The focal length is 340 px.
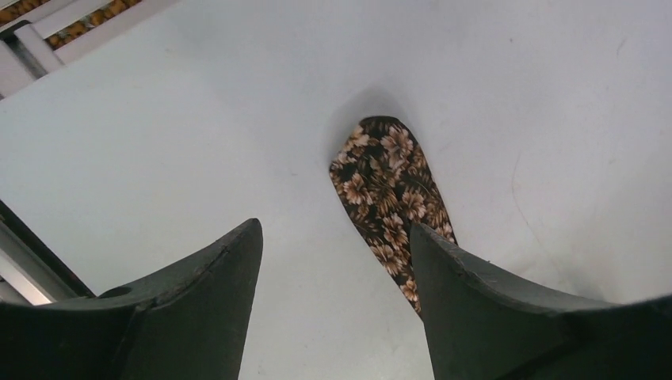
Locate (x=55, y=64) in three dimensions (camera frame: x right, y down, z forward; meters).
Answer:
(-0.181, -0.081, 0.217)

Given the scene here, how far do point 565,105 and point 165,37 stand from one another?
0.332 meters

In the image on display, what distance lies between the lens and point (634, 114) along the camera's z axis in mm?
332

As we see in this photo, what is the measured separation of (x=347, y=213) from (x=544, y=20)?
23.9cm

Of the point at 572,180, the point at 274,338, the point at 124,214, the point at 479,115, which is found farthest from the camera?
the point at 572,180

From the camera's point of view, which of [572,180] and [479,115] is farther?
[572,180]

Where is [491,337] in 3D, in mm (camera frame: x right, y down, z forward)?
(34, 33, 75)

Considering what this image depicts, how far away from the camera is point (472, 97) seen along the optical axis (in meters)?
0.281

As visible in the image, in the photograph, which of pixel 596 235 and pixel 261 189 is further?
pixel 596 235

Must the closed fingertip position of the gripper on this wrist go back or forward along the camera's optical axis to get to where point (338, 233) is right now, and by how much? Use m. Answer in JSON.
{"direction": "forward", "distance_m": 0.115}

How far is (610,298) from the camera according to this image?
355mm

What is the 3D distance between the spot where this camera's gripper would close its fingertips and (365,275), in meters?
0.138

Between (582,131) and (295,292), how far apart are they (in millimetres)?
300

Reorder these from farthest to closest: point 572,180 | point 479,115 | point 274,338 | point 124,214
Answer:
point 572,180 > point 479,115 > point 274,338 > point 124,214

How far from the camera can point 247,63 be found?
23.1cm

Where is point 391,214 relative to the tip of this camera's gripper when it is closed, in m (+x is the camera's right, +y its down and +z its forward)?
(0.042, 0.000, 0.105)

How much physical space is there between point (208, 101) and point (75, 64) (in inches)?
3.06

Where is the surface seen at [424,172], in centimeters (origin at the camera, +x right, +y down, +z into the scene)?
(6.8, -1.5, 26.8)

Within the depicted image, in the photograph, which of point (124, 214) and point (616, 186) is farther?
point (616, 186)

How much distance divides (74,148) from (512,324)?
0.823 feet

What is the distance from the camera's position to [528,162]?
0.998 ft

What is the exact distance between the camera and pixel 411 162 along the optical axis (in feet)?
0.858

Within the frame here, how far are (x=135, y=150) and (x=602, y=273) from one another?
0.438 meters

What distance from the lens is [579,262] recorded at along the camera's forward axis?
0.337 metres

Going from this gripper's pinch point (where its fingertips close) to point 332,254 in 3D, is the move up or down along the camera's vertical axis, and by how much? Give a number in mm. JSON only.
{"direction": "down", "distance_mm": 32}

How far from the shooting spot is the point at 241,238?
126 mm

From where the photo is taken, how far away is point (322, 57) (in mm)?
244
